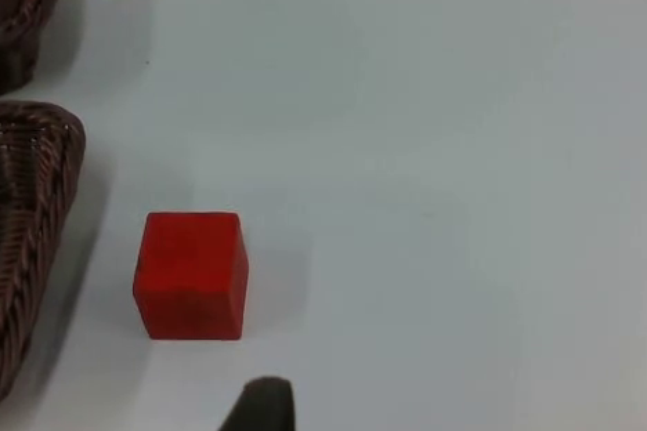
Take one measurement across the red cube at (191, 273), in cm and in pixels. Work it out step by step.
Physical span ≈ 6.6 cm
Edges: (191, 213), (191, 339)
Apparent span = 339 - 213 = 126 px
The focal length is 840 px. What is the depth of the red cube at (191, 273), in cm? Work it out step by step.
Depth = focal length × physical span / apparent span = 840 × 6.6 / 126 = 44.0 cm
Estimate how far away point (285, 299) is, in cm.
46.1
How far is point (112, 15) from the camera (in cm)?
62.5
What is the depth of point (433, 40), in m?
0.592
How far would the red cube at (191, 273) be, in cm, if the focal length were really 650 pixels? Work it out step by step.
Depth = focal length × physical span / apparent span = 650 × 6.6 / 126 = 34.0 cm
